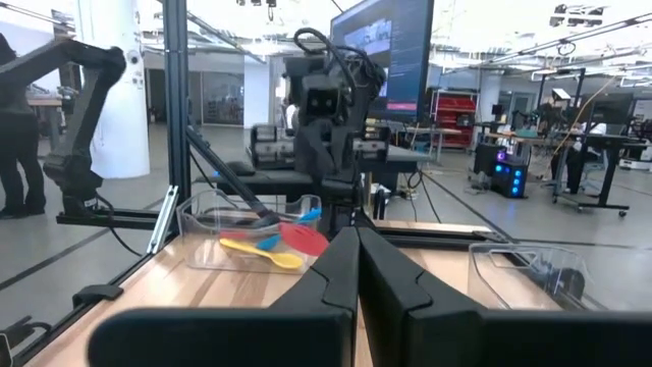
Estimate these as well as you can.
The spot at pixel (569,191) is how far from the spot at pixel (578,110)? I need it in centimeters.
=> 114.5
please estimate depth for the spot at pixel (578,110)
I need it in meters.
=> 3.977
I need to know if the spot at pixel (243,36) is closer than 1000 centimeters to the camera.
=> Yes
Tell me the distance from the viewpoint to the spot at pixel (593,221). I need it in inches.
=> 146.3
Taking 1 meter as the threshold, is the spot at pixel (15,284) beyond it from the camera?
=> Yes
